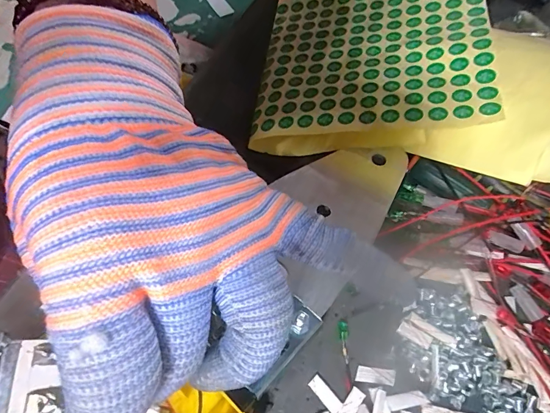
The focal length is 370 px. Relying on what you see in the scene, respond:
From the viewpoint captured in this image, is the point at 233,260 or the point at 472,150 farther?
the point at 472,150

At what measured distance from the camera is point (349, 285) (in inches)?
7.69

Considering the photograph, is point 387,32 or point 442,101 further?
point 387,32

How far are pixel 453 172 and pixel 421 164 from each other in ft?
0.061

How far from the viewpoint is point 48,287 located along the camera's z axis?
9.0cm

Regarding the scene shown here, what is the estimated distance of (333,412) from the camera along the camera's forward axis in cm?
17.2

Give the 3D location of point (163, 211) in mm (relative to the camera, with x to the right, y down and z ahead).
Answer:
(-31, 1, 102)

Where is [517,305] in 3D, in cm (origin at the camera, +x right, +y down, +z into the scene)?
(12.7, 5.2, 19.3)

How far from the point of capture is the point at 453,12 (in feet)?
0.781

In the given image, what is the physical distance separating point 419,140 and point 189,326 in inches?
6.46

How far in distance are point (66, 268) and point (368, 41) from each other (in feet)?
0.758

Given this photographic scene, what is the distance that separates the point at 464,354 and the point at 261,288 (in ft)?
0.420

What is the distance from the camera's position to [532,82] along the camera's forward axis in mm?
184

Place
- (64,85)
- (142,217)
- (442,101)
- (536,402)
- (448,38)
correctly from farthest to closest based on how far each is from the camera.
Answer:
(448,38) > (442,101) > (536,402) > (64,85) > (142,217)

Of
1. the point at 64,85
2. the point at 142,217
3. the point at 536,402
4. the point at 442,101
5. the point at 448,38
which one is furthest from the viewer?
the point at 448,38

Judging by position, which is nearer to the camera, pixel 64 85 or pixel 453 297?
pixel 64 85

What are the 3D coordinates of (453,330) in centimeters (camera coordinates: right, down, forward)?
(9.1, 6.3, 18.7)

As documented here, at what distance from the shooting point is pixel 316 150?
22.8cm

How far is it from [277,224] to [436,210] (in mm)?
123

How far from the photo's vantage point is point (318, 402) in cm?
17.5

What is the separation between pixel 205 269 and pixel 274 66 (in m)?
0.191

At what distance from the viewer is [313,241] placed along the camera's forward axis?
0.130 meters

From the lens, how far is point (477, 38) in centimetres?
21.4
